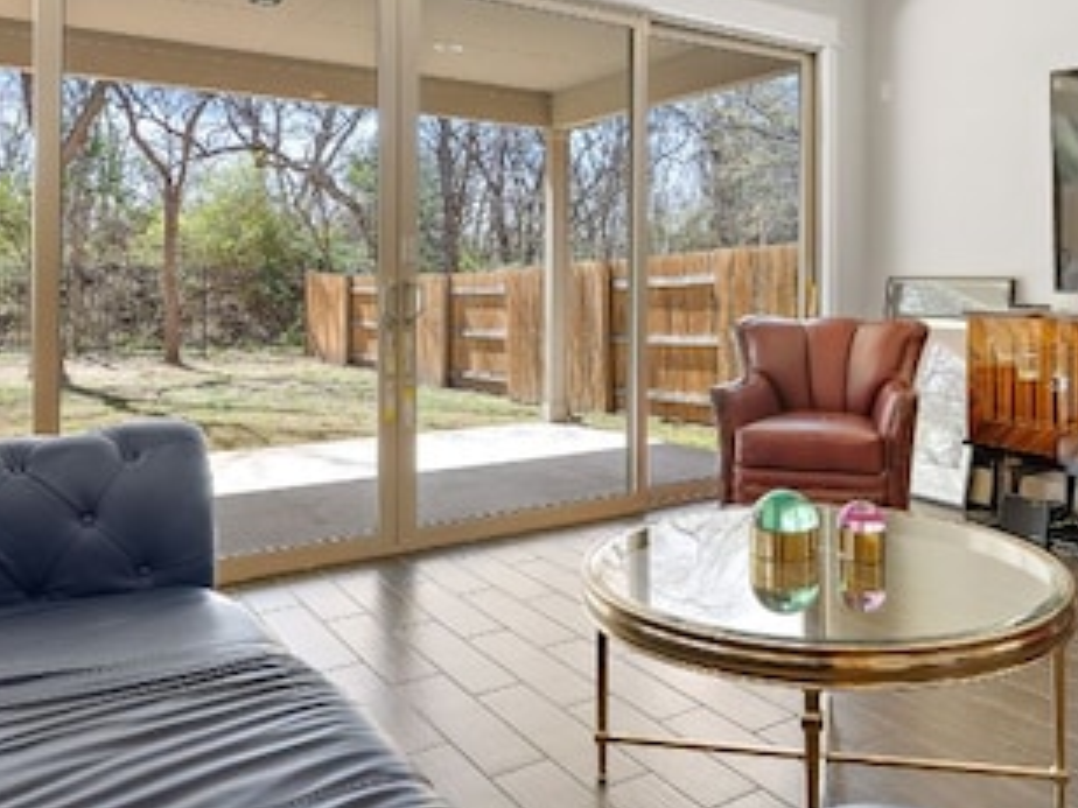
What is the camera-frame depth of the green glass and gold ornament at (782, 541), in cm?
216.8
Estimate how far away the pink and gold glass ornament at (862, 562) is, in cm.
223.4
